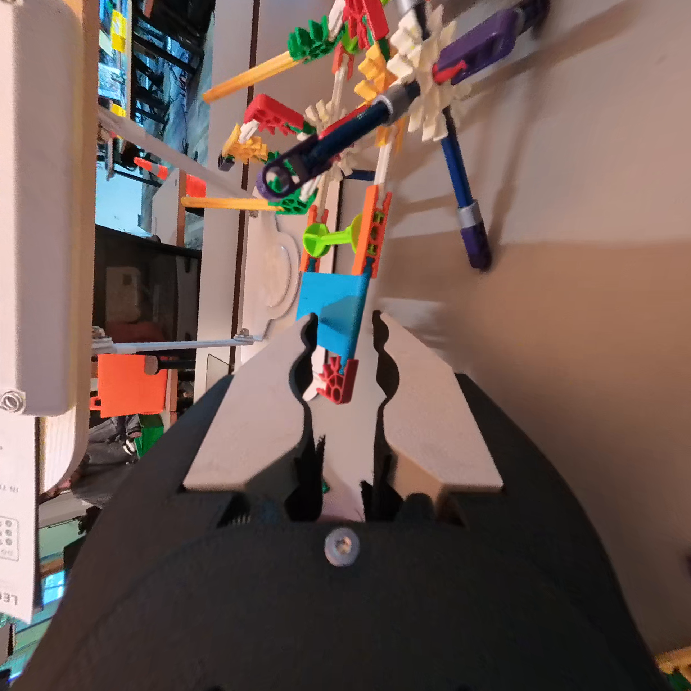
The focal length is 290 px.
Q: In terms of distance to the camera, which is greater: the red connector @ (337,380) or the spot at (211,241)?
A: spot at (211,241)
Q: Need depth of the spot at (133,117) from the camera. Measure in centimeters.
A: 313.1
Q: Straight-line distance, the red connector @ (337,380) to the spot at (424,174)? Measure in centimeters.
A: 13.5
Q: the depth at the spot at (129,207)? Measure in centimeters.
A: 491.1
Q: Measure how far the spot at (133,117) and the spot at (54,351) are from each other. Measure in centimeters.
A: 440.8
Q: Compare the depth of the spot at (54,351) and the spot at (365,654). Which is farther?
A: spot at (54,351)
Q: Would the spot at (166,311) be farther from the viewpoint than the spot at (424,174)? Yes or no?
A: Yes.
